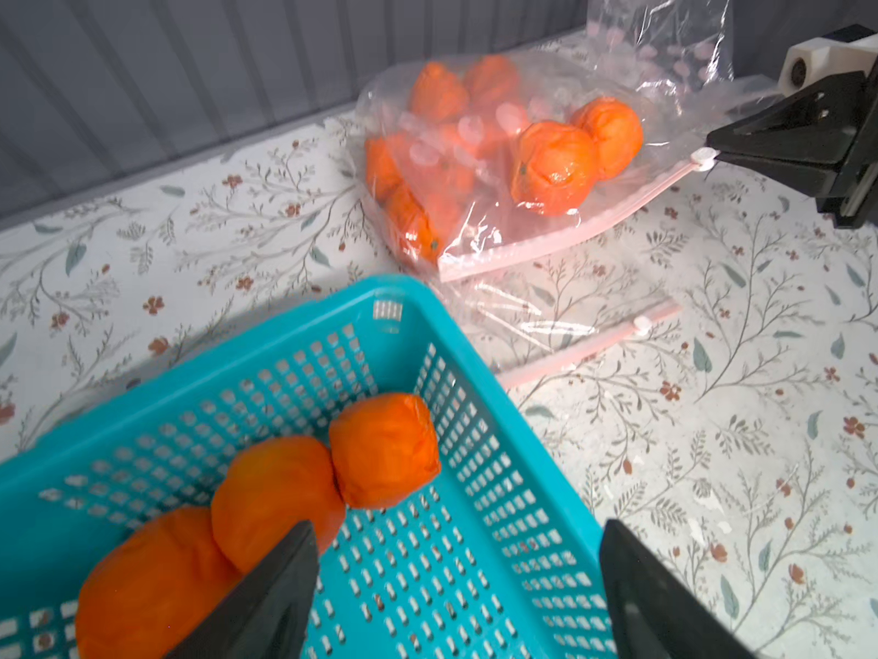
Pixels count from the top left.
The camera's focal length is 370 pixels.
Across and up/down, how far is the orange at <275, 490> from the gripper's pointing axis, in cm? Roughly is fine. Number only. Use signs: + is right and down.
[-10, 7]

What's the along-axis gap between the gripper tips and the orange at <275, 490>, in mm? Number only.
79

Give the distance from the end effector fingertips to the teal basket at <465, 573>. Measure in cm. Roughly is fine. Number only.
19

